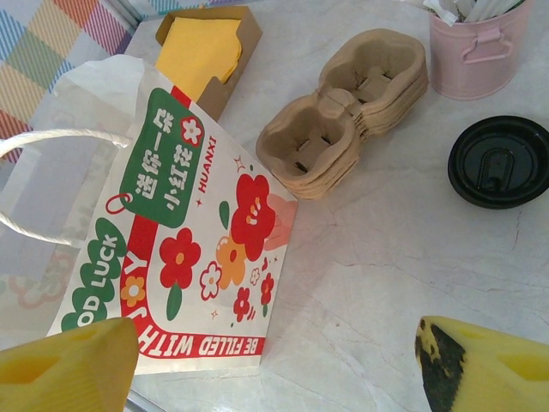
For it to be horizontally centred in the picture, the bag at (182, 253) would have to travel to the right.
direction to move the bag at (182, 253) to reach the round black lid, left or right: right
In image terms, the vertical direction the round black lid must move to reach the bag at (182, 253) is down.
